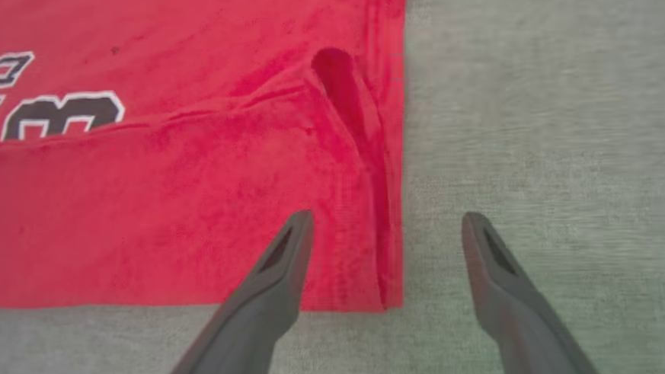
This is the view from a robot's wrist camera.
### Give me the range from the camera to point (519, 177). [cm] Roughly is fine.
Roughly 13 centimetres

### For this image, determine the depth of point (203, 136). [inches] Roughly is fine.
Roughly 7 inches

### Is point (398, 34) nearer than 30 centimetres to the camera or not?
Yes

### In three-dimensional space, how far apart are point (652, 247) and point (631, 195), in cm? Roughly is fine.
Roughly 2 centimetres

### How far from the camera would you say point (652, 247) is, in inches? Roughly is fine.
Roughly 5 inches

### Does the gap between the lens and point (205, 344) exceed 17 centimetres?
No

